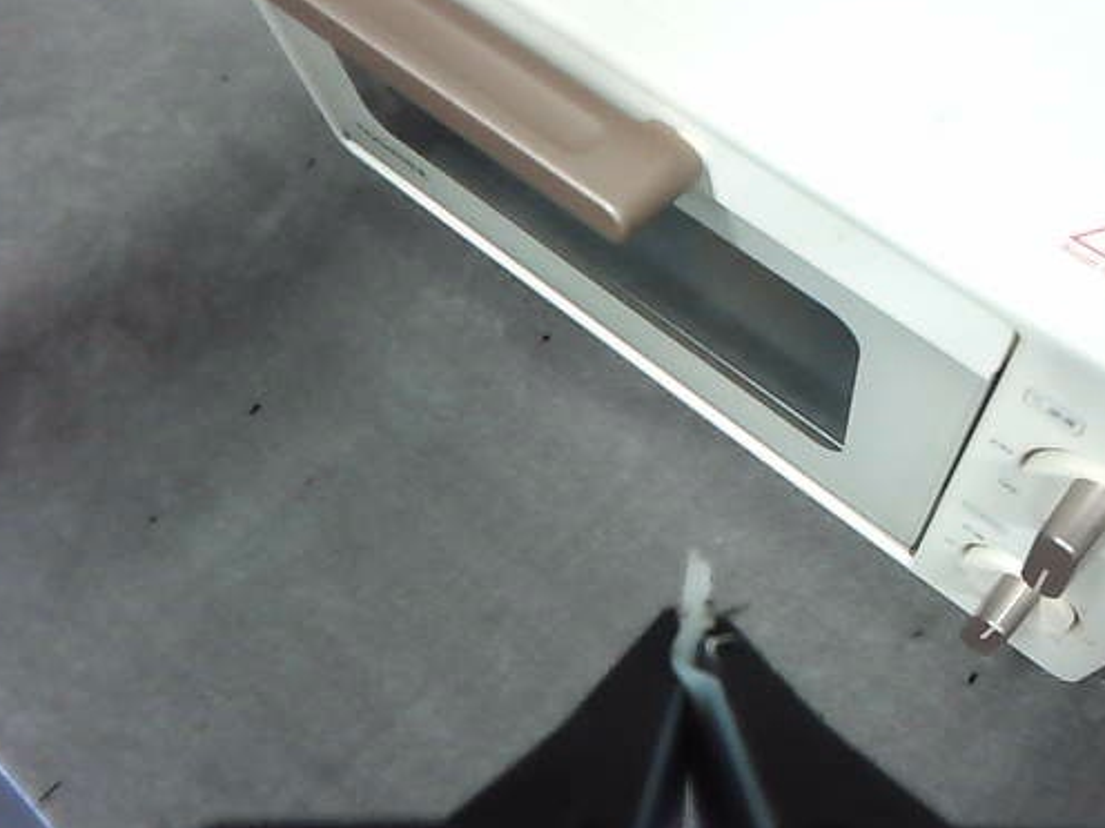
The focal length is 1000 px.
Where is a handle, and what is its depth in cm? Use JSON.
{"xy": [466, 67], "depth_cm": 23.3}
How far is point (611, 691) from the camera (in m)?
0.103
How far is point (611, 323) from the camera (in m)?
0.373
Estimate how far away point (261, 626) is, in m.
0.376
